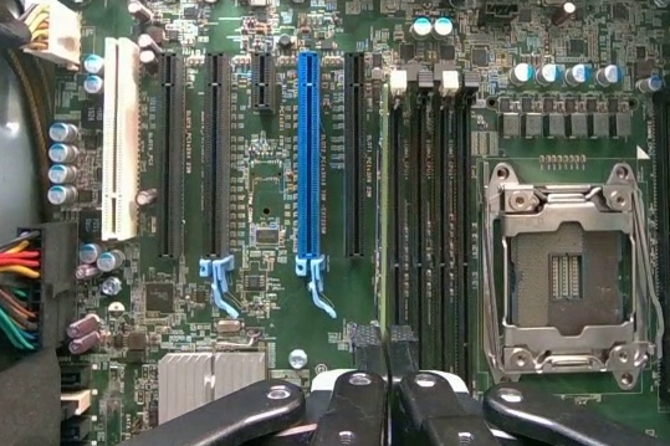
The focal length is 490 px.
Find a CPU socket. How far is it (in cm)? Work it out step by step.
Position in the image: (567, 273)
Opposite edges: (571, 371), (573, 183)
Size in the image = sqrt((573 - 571)^2 + (371 - 183)^2) = 188 px
Physical size: about 8.4 cm
Distance from the camera = focal length * physical size / size in the image = 490 * 8.4 / 188 = 21.9 cm
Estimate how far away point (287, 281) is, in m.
0.22
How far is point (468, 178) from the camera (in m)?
0.22
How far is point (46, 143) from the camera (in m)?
0.22
